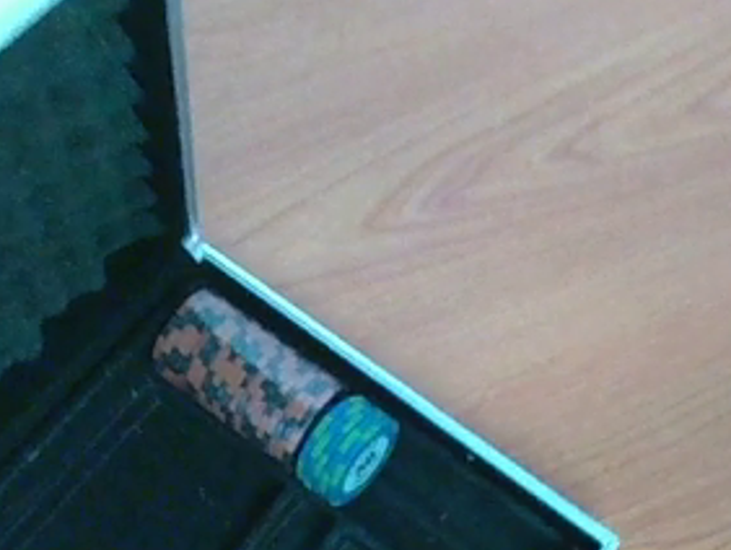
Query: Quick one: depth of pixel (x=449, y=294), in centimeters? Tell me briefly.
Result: Somewhere near 44.9 centimetres.
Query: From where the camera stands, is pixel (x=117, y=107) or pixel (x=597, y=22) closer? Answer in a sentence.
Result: That's pixel (x=117, y=107).
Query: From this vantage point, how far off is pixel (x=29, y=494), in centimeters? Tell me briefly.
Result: About 38.5 centimetres from the camera.
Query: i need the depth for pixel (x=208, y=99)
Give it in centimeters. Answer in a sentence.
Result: I'd say 49.5 centimetres.
